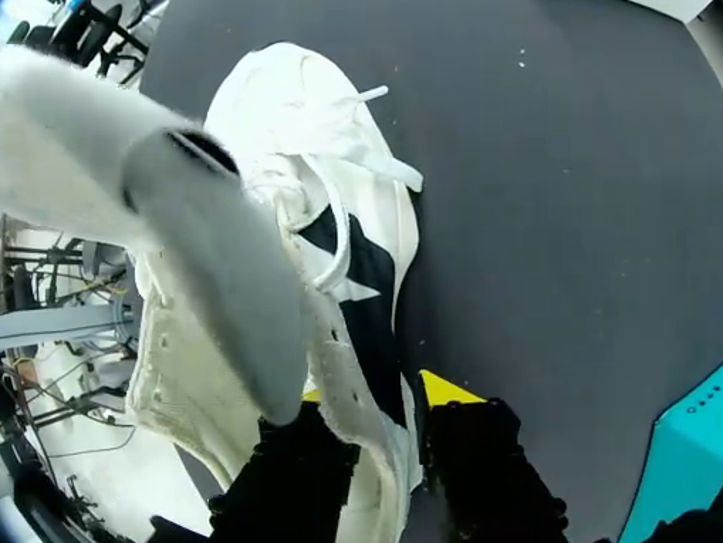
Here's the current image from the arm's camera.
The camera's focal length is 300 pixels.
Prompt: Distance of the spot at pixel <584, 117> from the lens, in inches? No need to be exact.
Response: approximately 6 in

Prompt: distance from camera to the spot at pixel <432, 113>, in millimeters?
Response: approximately 164 mm

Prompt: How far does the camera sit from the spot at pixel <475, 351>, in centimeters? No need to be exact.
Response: approximately 16 cm

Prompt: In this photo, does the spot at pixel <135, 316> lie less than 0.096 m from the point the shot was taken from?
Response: no

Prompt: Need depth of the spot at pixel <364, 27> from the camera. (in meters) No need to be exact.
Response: approximately 0.17 m

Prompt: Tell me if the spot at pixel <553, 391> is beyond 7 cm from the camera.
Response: yes

